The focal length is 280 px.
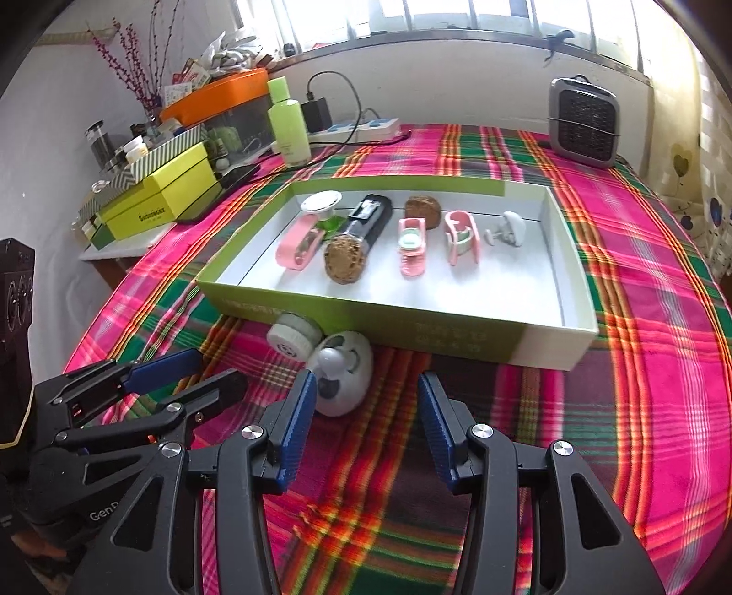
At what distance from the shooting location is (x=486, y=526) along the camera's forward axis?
0.043 metres

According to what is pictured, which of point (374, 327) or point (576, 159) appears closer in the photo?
point (374, 327)

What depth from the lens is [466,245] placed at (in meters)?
0.182

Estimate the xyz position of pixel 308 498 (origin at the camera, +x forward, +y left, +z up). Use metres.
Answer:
(0.107, 0.025, -0.088)

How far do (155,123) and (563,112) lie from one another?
935 millimetres

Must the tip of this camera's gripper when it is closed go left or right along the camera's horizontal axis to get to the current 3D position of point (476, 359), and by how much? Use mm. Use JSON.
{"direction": "right", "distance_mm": 58}

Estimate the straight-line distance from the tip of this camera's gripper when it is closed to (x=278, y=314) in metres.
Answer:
0.070

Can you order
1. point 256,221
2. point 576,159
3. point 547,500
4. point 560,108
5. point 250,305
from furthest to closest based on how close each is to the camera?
point 576,159 > point 560,108 > point 256,221 > point 250,305 > point 547,500

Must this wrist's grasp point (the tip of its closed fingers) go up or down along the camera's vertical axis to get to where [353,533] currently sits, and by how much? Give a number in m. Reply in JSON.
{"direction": "down", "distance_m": 0.062}

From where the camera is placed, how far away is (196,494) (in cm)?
5.9

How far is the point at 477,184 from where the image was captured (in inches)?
7.97

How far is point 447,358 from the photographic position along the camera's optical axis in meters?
0.144

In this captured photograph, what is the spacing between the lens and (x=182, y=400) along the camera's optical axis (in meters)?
0.107

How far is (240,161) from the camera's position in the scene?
55.6 centimetres

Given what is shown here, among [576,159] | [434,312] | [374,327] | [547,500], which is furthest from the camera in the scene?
[576,159]

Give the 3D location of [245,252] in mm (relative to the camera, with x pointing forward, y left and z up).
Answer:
(218, 99, 46)

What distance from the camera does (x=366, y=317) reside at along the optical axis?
13.7 cm

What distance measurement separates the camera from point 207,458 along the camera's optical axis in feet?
0.218

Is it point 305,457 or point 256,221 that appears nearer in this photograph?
point 305,457

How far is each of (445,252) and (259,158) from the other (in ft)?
1.731

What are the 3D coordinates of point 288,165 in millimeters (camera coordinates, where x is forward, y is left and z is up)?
(410, 123, 232)

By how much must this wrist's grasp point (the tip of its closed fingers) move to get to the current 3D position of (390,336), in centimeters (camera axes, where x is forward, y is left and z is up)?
(1.5, -1.2, 2.2)

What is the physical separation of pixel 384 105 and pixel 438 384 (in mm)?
656

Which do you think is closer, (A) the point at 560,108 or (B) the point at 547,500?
(B) the point at 547,500

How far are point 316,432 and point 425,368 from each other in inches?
2.55

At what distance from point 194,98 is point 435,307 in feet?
2.208

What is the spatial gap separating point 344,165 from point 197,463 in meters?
0.383
